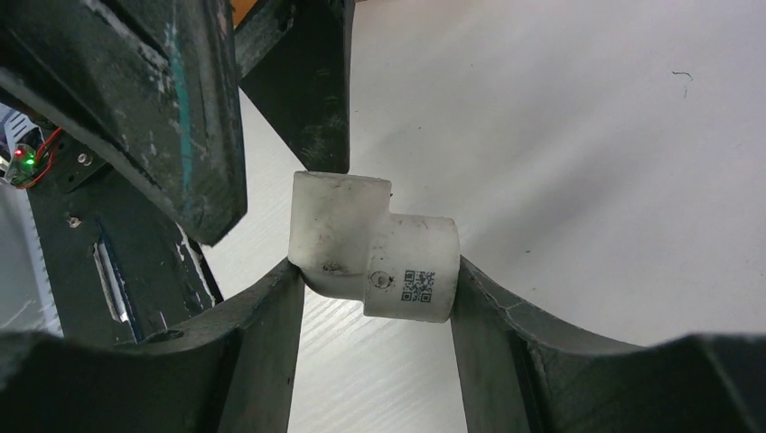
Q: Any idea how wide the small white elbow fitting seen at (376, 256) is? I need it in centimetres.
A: 5.4 cm
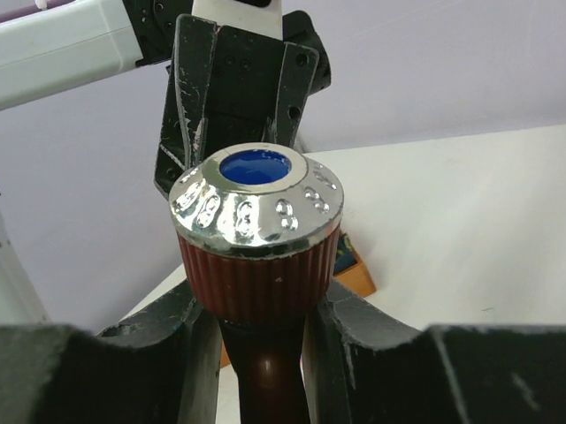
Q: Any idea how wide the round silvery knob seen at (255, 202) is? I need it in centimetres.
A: 3.4 cm
